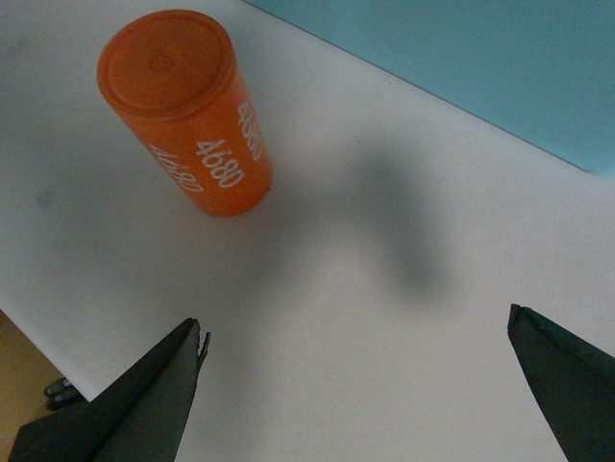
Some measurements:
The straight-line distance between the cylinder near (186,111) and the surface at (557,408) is 5.0 in.
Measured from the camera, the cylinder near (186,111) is 4.7 in away.
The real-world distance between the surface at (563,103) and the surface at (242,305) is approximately 6.5 in.
